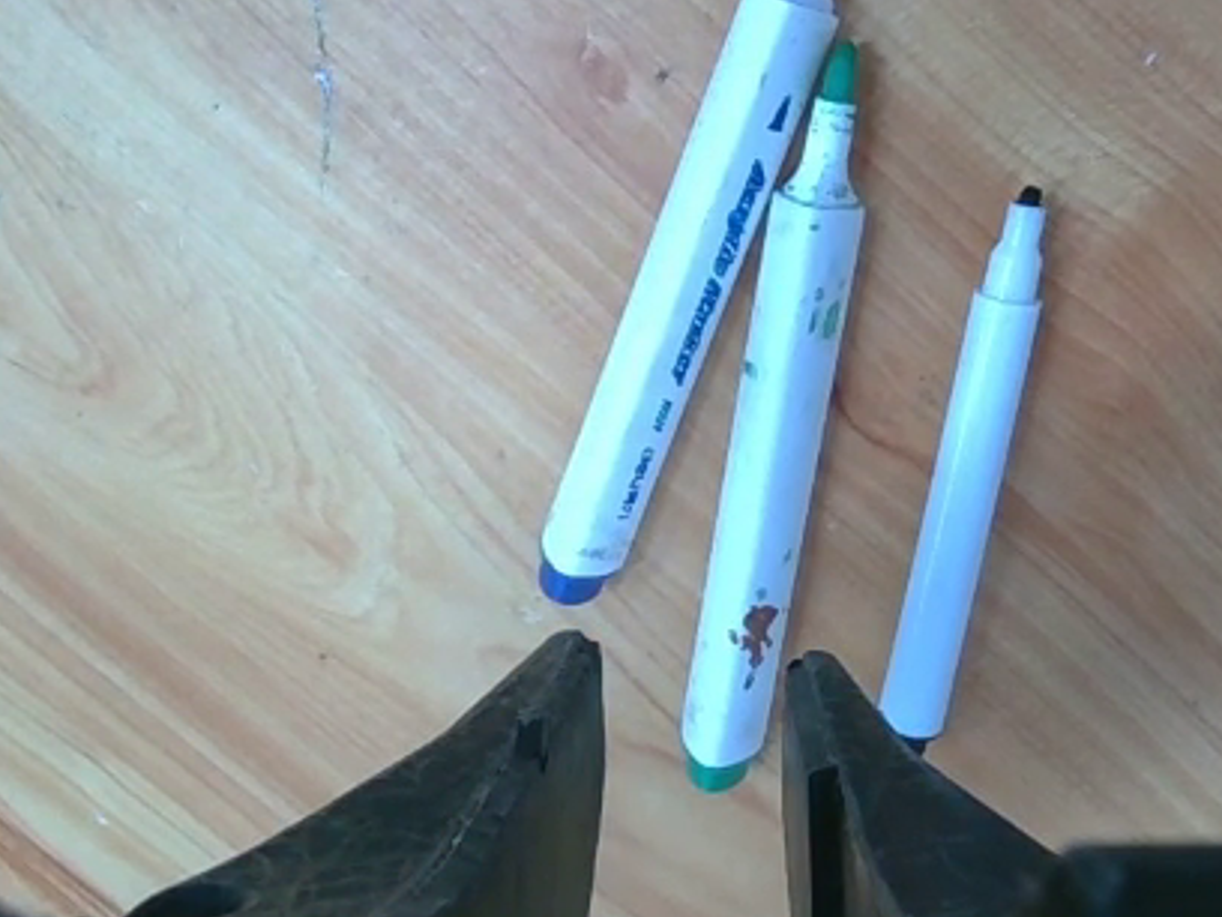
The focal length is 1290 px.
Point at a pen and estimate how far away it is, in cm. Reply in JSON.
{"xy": [819, 217], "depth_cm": 16.7}
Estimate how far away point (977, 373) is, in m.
0.174
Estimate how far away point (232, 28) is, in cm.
18.6
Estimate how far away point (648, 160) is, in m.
0.180
